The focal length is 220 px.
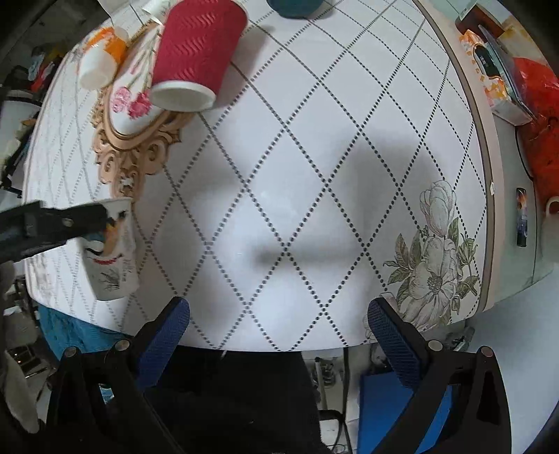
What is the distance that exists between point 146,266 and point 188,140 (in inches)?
5.29

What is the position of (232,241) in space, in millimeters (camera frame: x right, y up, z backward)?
(-40, -3, -183)

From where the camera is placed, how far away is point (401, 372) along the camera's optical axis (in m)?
0.065

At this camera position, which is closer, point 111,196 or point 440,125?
point 440,125

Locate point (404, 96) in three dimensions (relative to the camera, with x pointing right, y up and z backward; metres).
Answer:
(0.132, 0.147, -0.159)

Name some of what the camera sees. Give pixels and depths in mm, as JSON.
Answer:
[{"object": "desk", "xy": [314, 175], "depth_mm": 174}]

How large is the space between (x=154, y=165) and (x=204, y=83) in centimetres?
9.9

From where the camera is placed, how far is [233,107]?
0.173m

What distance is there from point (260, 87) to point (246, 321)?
22.3 cm

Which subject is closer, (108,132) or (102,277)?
(102,277)

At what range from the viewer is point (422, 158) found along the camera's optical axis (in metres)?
0.164

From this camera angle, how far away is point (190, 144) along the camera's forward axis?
179 mm

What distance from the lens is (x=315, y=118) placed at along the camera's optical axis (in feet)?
0.556

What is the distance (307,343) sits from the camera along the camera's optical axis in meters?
0.186

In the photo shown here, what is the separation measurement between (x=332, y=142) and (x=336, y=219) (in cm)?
6.8

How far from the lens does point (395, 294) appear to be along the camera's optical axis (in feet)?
0.578

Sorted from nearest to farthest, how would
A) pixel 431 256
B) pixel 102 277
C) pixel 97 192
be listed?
pixel 102 277 → pixel 431 256 → pixel 97 192

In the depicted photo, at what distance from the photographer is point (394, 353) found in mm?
74
